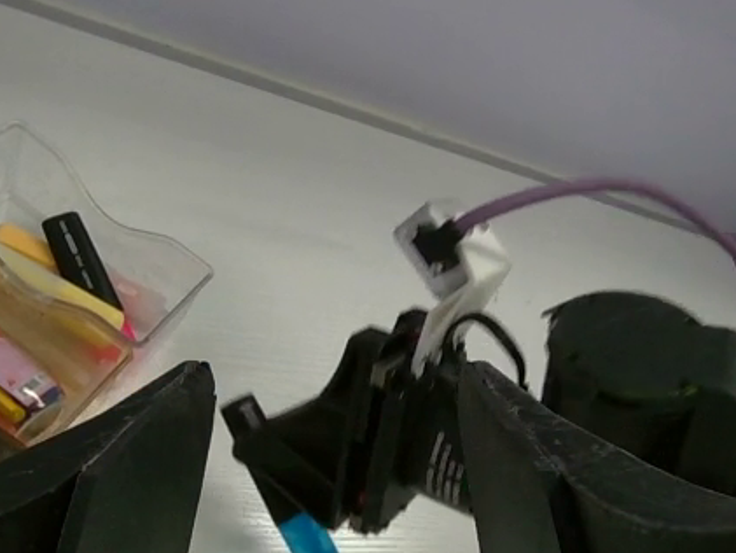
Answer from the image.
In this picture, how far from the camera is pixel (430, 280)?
306mm

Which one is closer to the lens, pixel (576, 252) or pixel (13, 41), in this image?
Pixel (13, 41)

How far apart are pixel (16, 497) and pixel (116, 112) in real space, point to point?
532mm

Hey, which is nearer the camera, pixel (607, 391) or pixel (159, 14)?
Pixel (607, 391)

